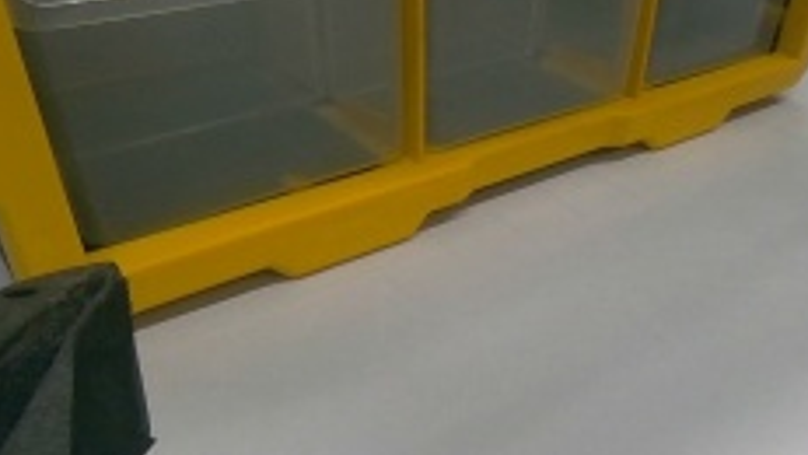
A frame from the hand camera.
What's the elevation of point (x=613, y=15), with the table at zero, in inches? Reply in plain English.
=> Its height is 2.5 inches.
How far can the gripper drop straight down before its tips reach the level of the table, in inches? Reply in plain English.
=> The tips are 3.5 inches up.
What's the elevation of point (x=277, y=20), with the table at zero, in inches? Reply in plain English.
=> It's 3.3 inches up.
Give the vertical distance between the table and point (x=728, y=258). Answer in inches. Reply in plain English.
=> It's 0.0 inches up.
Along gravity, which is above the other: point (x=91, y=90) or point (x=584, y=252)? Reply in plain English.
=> It's point (x=91, y=90).
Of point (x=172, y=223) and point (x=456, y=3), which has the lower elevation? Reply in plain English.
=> Point (x=172, y=223) is lower.
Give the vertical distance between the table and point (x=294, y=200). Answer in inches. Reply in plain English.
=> It's 1.0 inches up.
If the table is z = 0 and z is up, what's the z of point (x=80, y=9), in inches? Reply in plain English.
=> Its height is 3.8 inches.
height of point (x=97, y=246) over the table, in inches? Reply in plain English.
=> Its height is 1.1 inches.
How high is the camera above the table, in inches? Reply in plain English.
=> The camera is at 6.0 inches.
